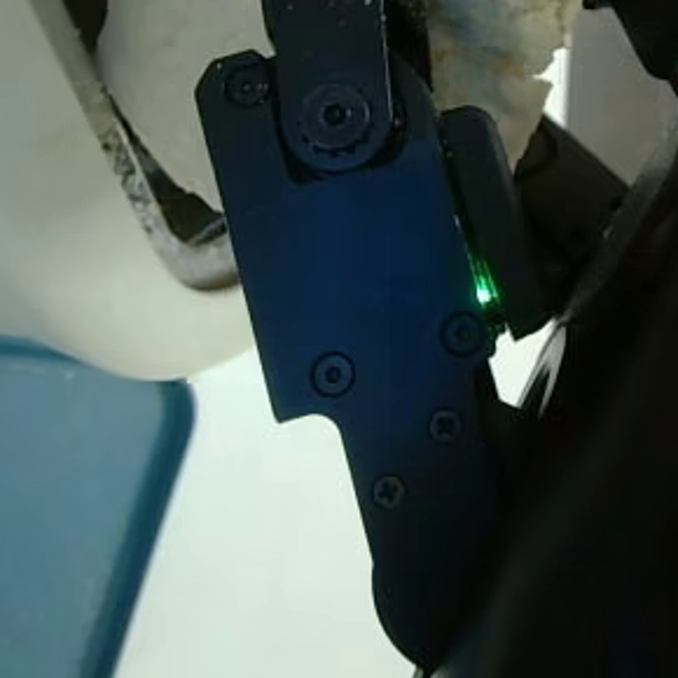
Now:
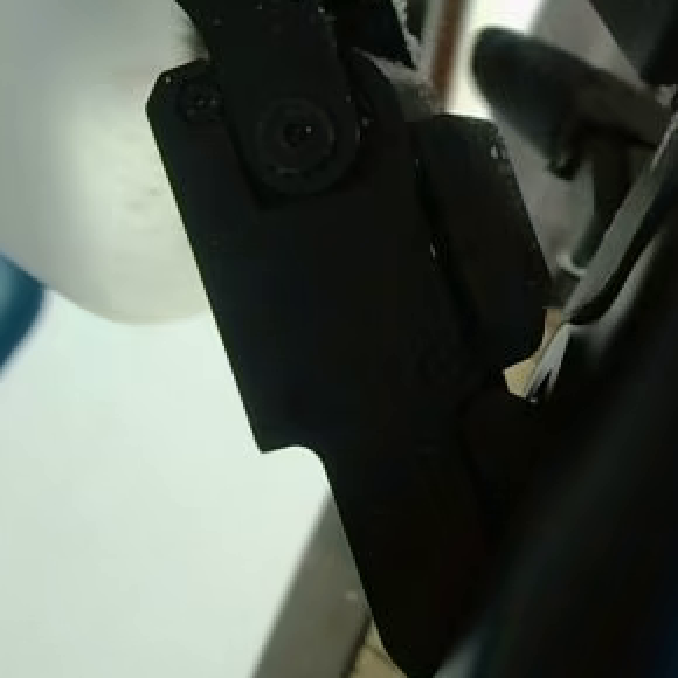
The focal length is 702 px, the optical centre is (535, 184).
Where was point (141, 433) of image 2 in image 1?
[327, 504]
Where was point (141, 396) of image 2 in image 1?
[314, 469]
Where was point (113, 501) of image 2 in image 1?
[323, 572]
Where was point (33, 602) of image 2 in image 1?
out of view
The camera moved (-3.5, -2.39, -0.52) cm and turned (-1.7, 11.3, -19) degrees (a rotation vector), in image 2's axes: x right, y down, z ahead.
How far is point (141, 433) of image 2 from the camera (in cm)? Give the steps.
Same point in image 1: (327, 504)
Lens distortion: small
Corrected for the turn = (327, 504) rotated by (1.7, -11.3, 19) degrees = (69, 394)
Disparity in x = 69 − 141 = -72 px
Pixels from centre = 69 − 535 = -466 px
Depth = (focal length × move right − pixels from centre × move ahead) ÷ disparity = (702 × (-3.5) − (-466) × (-0.52)) ÷ (-72) = (-2457 − 242.32) ÷ (-72) = -2699.32 ÷ (-72) = 37.5 cm
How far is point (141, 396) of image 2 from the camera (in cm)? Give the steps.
Same point in image 1: (314, 469)
Lens distortion: small
Corrected for the turn = (314, 469) rotated by (1.7, -11.3, 19) degrees = (67, 354)
Disparity in x = 67 − 141 = -74 px
Pixels from centre = 67 − 535 = -468 px
Depth = (focal length × move right − pixels from centre × move ahead) ÷ disparity = (702 × (-3.5) − (-468) × (-0.52)) ÷ (-74) = (-2457 − 243.36) ÷ (-74) = -2700.36 ÷ (-74) = 36.5 cm
